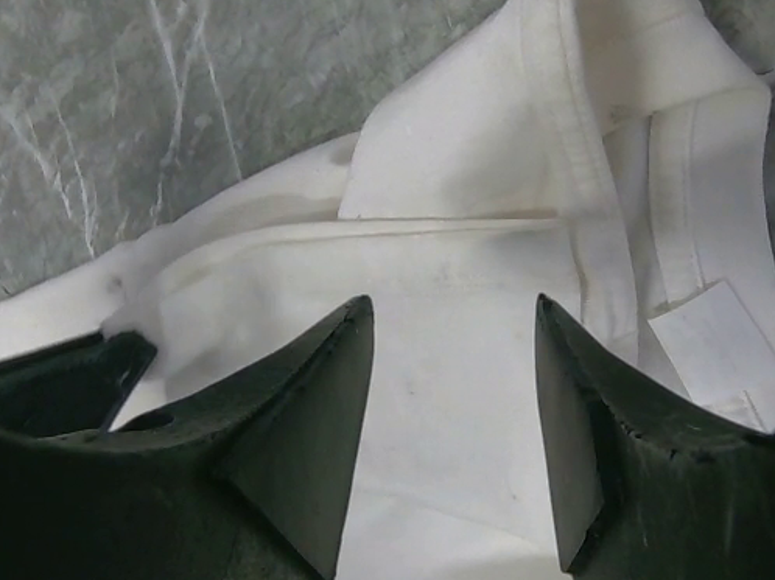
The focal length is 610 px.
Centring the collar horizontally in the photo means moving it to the left.
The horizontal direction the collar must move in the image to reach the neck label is right.
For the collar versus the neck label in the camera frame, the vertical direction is up.
